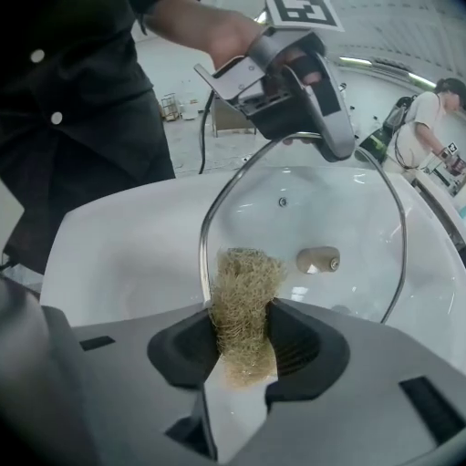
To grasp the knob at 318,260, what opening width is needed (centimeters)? 3.5
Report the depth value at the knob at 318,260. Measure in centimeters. 16.6
